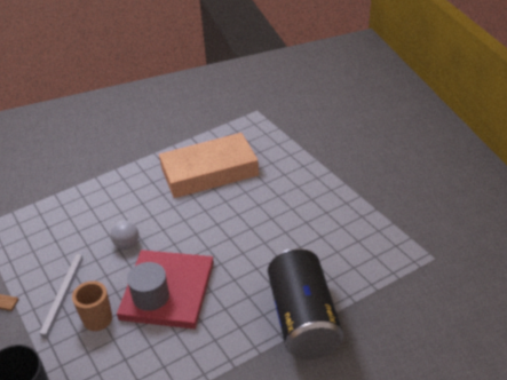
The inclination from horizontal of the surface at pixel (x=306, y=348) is 90°.
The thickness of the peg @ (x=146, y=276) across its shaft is 0.048 m.
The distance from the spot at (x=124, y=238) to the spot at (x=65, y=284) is 0.098 m.
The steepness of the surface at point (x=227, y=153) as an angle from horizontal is 0°.
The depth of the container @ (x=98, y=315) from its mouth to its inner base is 0.045 m.
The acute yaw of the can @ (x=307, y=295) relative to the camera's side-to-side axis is 81°.
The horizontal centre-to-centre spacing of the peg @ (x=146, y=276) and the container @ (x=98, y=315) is 0.072 m.
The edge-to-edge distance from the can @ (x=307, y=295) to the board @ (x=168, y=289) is 0.080 m.
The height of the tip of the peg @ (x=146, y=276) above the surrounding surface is 0.037 m.
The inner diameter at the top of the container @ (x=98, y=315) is 0.033 m.
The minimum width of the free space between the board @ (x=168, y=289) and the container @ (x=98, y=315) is 0.007 m.
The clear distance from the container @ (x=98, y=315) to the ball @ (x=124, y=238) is 0.092 m.
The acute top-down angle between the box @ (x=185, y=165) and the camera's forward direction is 73°.
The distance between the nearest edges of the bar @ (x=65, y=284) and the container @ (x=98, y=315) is 0.034 m.
